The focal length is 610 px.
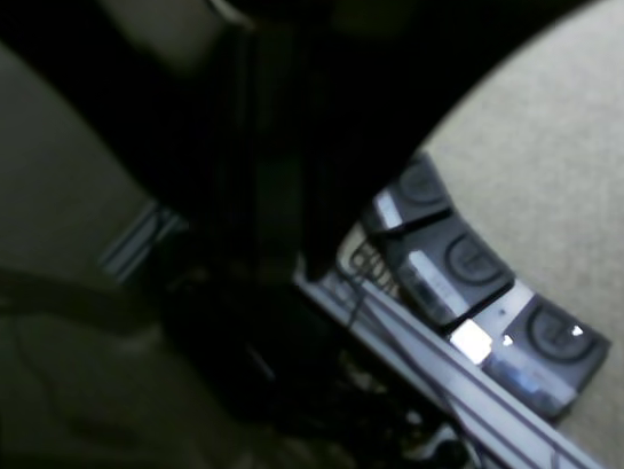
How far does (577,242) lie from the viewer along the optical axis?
767 mm

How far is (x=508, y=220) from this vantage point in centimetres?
79.7

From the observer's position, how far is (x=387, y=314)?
0.743 metres

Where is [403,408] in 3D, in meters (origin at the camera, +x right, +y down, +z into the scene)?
(0.099, 0.189, 0.697)

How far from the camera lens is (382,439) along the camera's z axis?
687 mm

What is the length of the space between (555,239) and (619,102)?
7.96 inches

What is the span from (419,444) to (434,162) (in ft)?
1.202

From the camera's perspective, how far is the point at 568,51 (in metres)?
0.855

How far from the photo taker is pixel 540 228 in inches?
30.83

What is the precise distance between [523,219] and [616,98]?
0.200m

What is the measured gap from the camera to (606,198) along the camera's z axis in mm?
774

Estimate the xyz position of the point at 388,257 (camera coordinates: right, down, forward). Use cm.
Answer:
(9.9, 2.9, 80.0)

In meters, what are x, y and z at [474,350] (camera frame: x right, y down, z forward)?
(0.182, 0.129, 0.722)

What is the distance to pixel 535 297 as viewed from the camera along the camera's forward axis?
73.4cm

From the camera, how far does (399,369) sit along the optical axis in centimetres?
71.7
